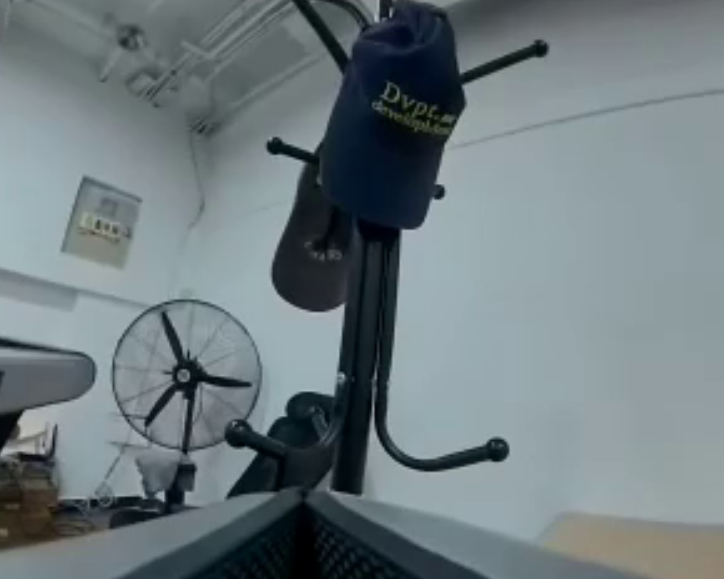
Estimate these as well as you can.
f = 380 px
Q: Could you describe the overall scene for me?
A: This is a low view of a white-walled room with pipes running along the ceiling. A black stand with caps hanging on it rises in the middle, and a large black fan stands to the left. A framed item hangs on the wall above the fan.
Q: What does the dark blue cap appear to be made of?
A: The dark blue cap appears to be made of fabric, with lettering that looks embroidered.
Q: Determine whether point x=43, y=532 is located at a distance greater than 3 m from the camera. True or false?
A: False
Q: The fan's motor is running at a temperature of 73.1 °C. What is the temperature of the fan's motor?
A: 73.1 °C
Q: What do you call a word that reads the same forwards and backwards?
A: A word that reads the same forwards and backwards is called a palindrome.
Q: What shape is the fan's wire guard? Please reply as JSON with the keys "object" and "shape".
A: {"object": "fan guard", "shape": "round"}
